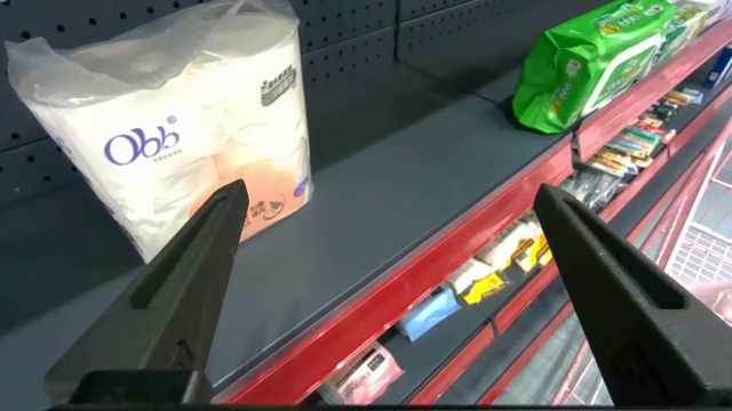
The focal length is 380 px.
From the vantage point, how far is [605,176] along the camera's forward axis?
95.5 cm

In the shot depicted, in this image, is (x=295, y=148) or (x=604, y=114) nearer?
(x=295, y=148)

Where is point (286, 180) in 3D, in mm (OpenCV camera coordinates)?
(-66, -26, 324)

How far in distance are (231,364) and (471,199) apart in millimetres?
249

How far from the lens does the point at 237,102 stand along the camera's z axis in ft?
0.835

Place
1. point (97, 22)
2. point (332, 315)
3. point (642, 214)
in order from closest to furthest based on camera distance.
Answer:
point (332, 315)
point (97, 22)
point (642, 214)

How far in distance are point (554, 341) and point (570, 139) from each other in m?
0.948

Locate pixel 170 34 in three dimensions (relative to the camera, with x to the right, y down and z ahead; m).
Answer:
(-0.121, -0.111, 0.235)

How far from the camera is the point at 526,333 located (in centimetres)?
108.9

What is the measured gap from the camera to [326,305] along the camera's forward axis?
0.283 m

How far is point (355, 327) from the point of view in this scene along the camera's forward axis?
0.293m

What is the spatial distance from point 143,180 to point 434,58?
0.509 metres

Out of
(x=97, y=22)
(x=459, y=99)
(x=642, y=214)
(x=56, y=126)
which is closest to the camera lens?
(x=56, y=126)

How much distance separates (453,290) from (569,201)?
0.644m

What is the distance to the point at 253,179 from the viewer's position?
0.300m

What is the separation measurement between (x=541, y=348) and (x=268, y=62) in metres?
1.207

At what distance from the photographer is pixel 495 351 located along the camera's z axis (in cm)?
105.4

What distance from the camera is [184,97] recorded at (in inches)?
8.96

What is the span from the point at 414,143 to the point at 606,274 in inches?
14.06

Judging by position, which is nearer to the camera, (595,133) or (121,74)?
(121,74)

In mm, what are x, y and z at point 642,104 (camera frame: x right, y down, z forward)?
(396, -152, 531)

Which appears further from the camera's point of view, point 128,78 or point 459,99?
point 459,99

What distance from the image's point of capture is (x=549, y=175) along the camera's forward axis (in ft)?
1.391
